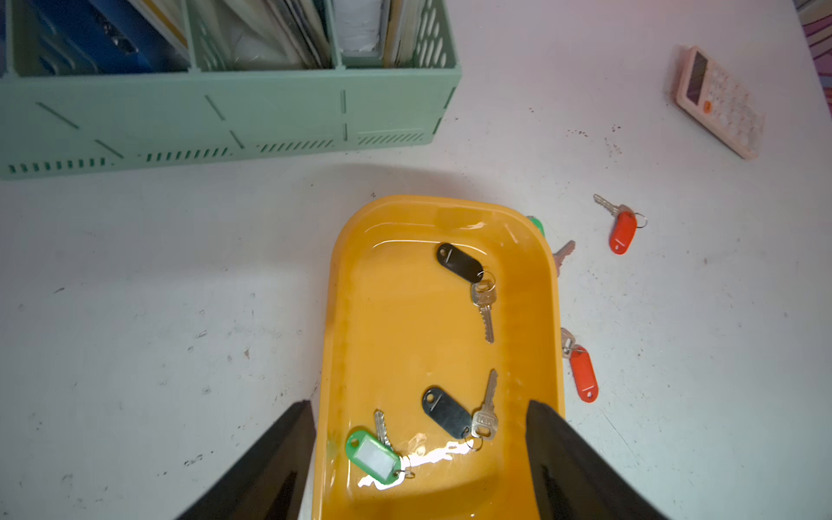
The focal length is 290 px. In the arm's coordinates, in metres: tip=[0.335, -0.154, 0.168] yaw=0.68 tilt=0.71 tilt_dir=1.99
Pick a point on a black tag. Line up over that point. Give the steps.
Black tag: at (452, 257)
Spot straight below the gripper: (376, 362)
Offset right in the image ~ 0.067 m
Offset up in the image ~ 0.084 m
Image right, in the arm's axes = (cos(yaw), sin(yaw)) = (cos(0.68), sin(0.68)) = (0.778, 0.629)
Image up, in the arm's axes = (-sin(yaw), cos(yaw)) = (-0.629, 0.778)
Move = offset right * image right + offset up * image up = 0.067 * (0.778, 0.629) + 0.084 * (-0.629, 0.778) = (-0.001, 0.107) m
Goal = tip + move = (0.335, -0.154) + (-0.001, 0.107) = (0.334, -0.047) m
Length of the move = sqrt((-0.001)**2 + 0.107**2) = 0.107 m
Lined up before moving (within 0.02 m)? 0.107 >= 0.02, so no
